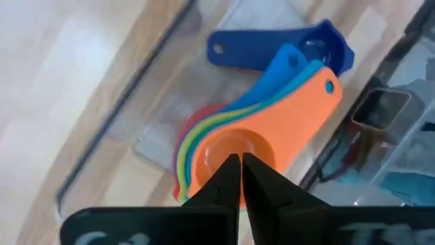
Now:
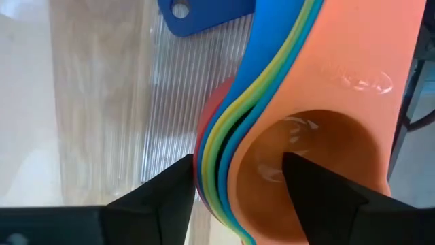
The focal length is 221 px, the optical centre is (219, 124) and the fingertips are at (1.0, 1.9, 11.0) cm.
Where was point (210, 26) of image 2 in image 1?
[232, 66]
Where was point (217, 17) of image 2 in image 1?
[239, 62]
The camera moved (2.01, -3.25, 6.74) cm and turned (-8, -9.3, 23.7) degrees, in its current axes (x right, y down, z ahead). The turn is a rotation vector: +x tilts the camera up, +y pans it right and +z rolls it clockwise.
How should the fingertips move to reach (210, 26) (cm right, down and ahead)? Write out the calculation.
In image 1: (232, 66)
Lens distortion: small
Without the rotation = (232, 66) rotated by (8, 9.3, -23.7) degrees = (236, 23)
Shift in x = 236 - 210 = 26 px
Pixels from centre = 236 - 219 = 17 px
Depth = (focal length × move right - pixels from centre × move ahead) / shift = (221 × 2.01 - 17 × 6.74) / 26 = (444.21 - 114.58) / 26 = 329.63 / 26 = 12.7 cm
Right of the camera = (x - centre x) × depth / focal length = (210 - 219) × 12.7 / 221 = -0.5 cm
Down from the camera = (y - centre y) × depth / focal length = (26 - 124) × 12.7 / 221 = -5.6 cm
From the fingertips = (right, down, depth) - fingertips = (-0.5, -5.6, 12.7) - (1.0, 1.9, 11.0) = (-1.5, -7.5, 1.7) cm
Would closing now pinch that exact spot? no
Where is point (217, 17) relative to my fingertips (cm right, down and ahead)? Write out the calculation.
In image 1: (239, 62)
Lens distortion: small
Without the rotation = (239, 62) rotated by (8, 9.3, -23.7) degrees = (241, 16)
Shift in x = 241 - 217 = 24 px
Pixels from centre = 241 - 219 = 22 px
Depth = (focal length × move right - pixels from centre × move ahead) / shift = (221 × 2.01 - 22 × 6.74) / 24 = (444.21 - 148.28) / 24 = 295.93 / 24 = 12.3 cm
Right of the camera = (x - centre x) × depth / focal length = (217 - 219) × 12.3 / 221 = -0.1 cm
Down from the camera = (y - centre y) × depth / focal length = (17 - 124) × 12.3 / 221 = -6.0 cm
From the fingertips = (right, down, depth) - fingertips = (-0.1, -6.0, 12.3) - (1.0, 1.9, 11.0) = (-1.1, -7.9, 1.3) cm
Would closing now pinch that exact spot? no
